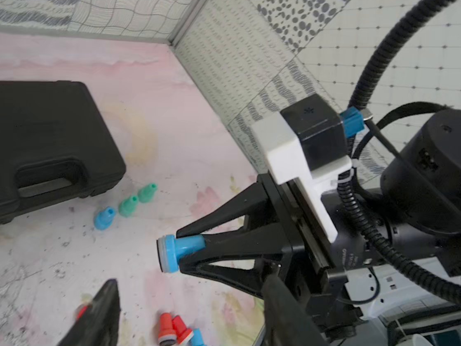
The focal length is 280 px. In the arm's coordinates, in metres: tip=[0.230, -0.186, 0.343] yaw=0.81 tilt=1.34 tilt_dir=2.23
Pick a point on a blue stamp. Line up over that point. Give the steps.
Blue stamp: at (179, 251)
Spot straight below the gripper: below the picture
Error right in the picture ≈ 0.046 m
Error up in the picture ≈ 0.063 m
Picture right, in the arm's axes = (cos(yaw), sin(yaw)) = (cos(0.81), sin(0.81)) = (0.689, 0.724)
Picture up, in the arm's axes = (-sin(yaw), cos(yaw)) = (-0.724, 0.689)
Move = error right × picture right + error up × picture up = 0.046 × (0.689, 0.724) + 0.063 × (-0.724, 0.689) = (-0.014, 0.077) m
Target = tip + move = (0.230, -0.186) + (-0.014, 0.077) = (0.216, -0.109) m
Distance to move = √((-0.014)² + 0.077²) = 0.078 m
Lined up before moving (within 0.02 m)? 0.078 ≥ 0.02, so no
